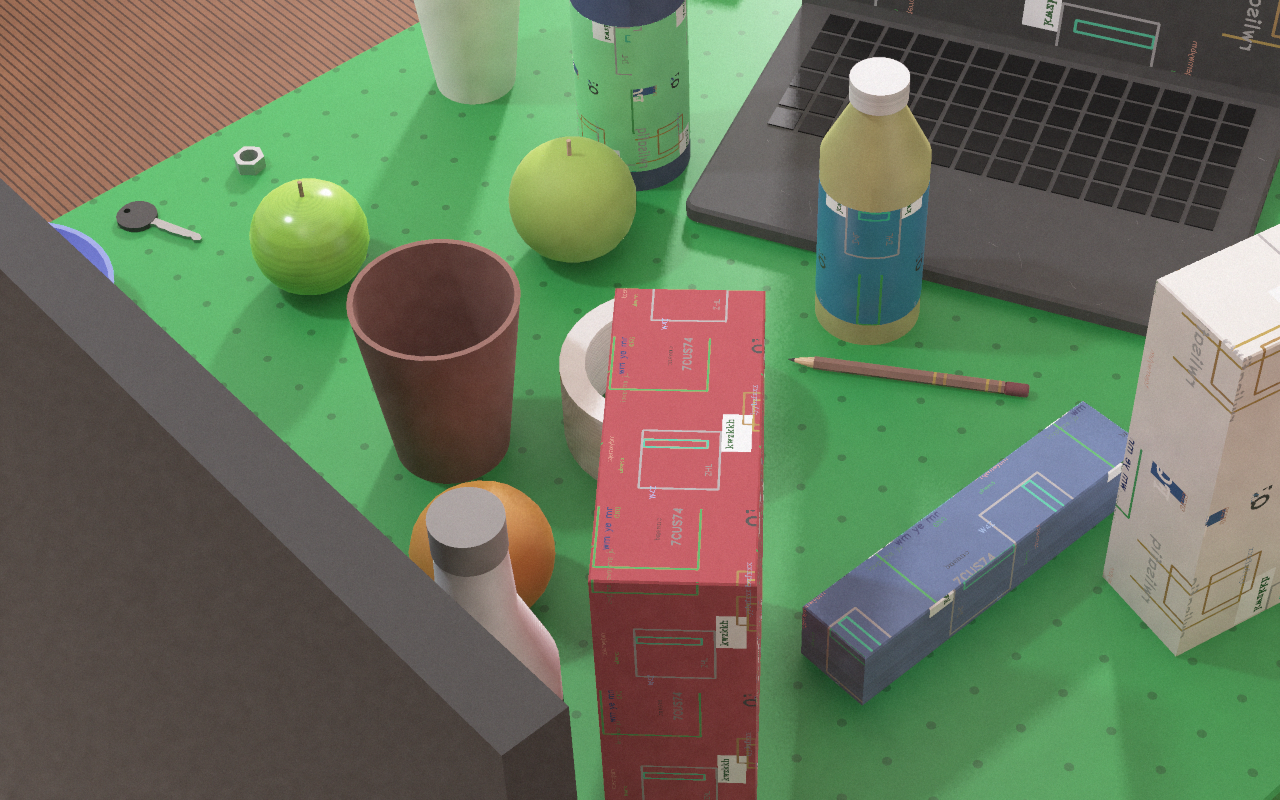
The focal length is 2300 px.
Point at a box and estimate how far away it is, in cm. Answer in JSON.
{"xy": [680, 546], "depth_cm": 87.3}
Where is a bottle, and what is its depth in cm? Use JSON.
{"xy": [872, 210], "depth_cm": 116.8}
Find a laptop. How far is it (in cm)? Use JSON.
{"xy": [1030, 139], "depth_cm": 133.1}
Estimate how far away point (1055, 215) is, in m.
1.287
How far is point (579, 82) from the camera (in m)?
1.294
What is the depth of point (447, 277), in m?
1.166
